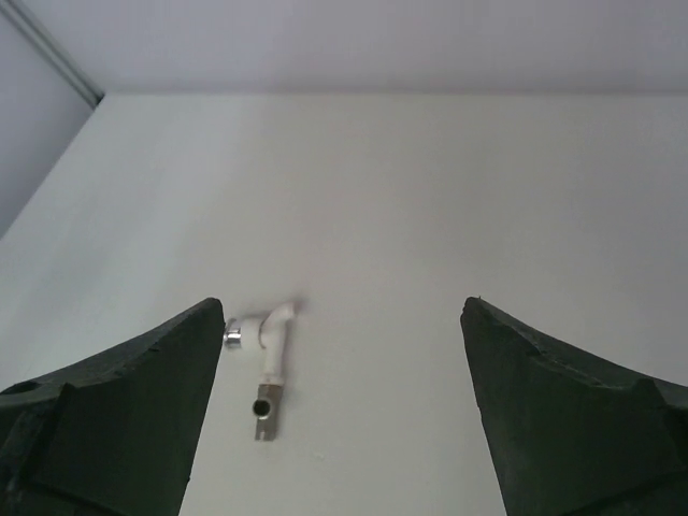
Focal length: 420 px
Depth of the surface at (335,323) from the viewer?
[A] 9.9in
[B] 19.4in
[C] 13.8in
[B]
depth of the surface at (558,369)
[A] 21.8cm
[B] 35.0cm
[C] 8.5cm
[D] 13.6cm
[C]
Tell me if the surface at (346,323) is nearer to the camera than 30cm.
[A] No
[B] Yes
[A]
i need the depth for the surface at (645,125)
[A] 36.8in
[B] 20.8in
[B]
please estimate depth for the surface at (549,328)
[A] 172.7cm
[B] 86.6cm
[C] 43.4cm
[C]
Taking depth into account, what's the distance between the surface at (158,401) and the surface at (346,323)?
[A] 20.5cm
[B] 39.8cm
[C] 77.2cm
[B]
